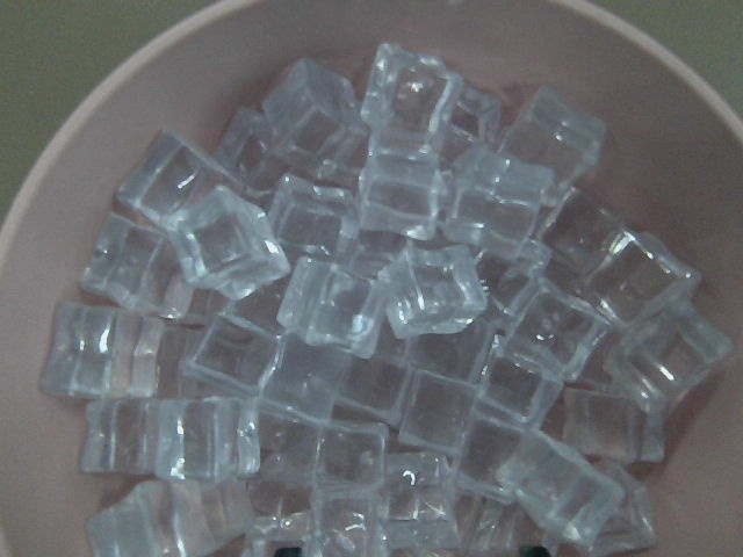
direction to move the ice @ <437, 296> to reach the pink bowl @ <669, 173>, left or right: right
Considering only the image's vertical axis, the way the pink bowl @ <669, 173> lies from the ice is up.
